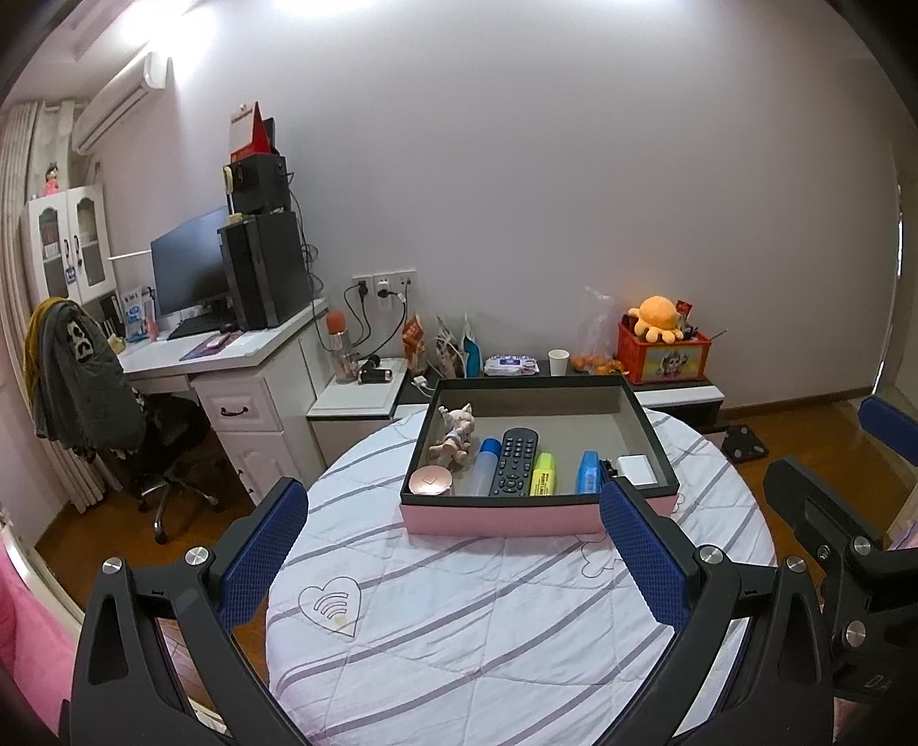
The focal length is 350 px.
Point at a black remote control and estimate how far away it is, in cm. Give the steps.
Location: (516, 462)
Opposite edges: (498, 460), (532, 467)
Apparent size = sqrt((532 - 498)**2 + (467 - 460)**2) = 35 px
Physical size ~ 4.1 cm
Distance = focal length * physical size / apparent size = 350 * 4.1 / 35 = 41.0 cm
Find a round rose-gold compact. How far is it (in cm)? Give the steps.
Location: (427, 478)
Opposite edges: (409, 480), (452, 480)
Apparent size = 452 - 409 = 43 px
Physical size ~ 4.4 cm
Distance = focal length * physical size / apparent size = 350 * 4.4 / 43 = 35.8 cm
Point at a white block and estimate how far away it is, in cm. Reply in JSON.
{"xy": [636, 469], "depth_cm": 35.0}
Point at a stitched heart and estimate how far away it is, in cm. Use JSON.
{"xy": [329, 602], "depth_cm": 26.5}
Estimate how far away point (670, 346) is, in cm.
104.6
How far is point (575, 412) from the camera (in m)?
0.498
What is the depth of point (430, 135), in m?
1.012
